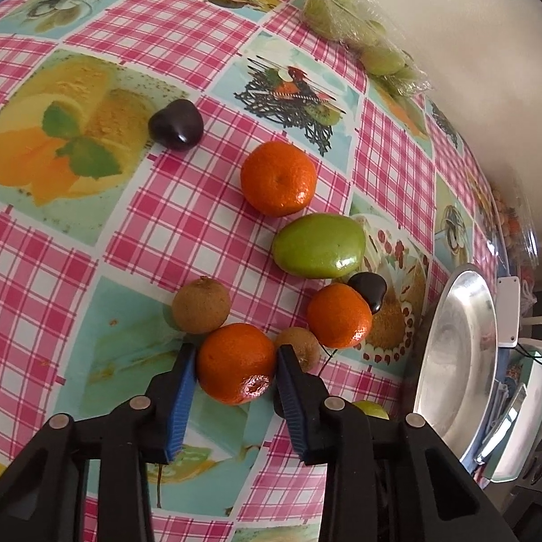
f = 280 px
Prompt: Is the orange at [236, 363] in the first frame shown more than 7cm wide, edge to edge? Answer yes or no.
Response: No

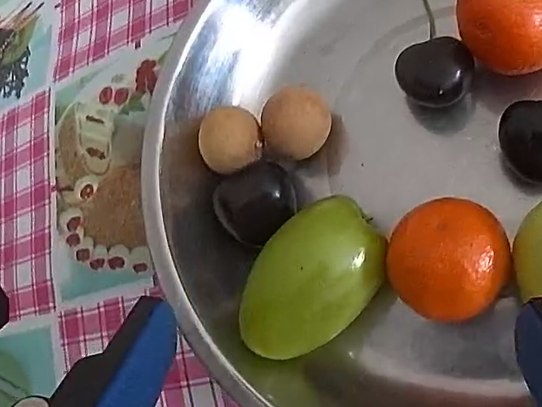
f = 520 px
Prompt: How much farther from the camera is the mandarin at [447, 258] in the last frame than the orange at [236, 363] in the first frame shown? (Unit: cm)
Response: 3.5cm

